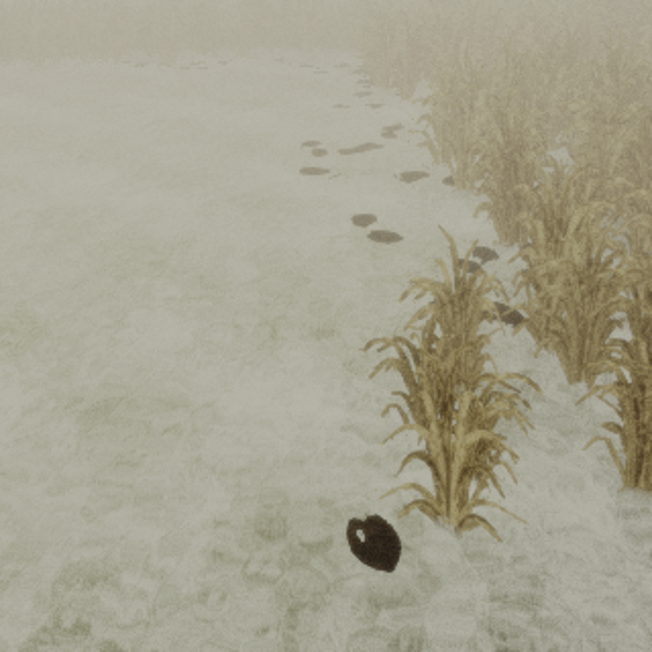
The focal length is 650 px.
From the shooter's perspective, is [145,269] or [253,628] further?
[145,269]

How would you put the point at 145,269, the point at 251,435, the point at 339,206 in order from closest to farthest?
the point at 251,435 < the point at 145,269 < the point at 339,206

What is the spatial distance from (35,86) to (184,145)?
304 inches

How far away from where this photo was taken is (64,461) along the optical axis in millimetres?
6050

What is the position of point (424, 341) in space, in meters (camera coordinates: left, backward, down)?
(-0.79, -5.67, 0.10)

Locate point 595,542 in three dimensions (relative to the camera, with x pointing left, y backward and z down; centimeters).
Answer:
(-194, -525, 157)

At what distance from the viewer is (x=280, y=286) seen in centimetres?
873

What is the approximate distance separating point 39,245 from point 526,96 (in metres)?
8.08

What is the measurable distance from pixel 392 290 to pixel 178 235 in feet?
11.8

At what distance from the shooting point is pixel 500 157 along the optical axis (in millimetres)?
8322

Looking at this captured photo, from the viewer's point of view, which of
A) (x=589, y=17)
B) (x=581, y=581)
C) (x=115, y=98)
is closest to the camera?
(x=581, y=581)

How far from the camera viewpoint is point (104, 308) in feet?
27.1

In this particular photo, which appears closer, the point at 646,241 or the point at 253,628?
the point at 253,628

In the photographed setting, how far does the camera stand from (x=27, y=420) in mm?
6491

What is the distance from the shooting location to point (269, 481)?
593 cm

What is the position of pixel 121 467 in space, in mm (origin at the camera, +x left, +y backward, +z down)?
(1939, -6010, 1305)

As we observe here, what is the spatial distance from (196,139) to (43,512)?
10135 millimetres

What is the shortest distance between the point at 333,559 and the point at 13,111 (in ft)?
50.4

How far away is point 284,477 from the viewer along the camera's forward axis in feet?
19.6

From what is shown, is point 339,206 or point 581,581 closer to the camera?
point 581,581

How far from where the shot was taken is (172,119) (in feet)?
49.7

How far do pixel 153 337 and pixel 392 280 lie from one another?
3.22 meters

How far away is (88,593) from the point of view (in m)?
4.95
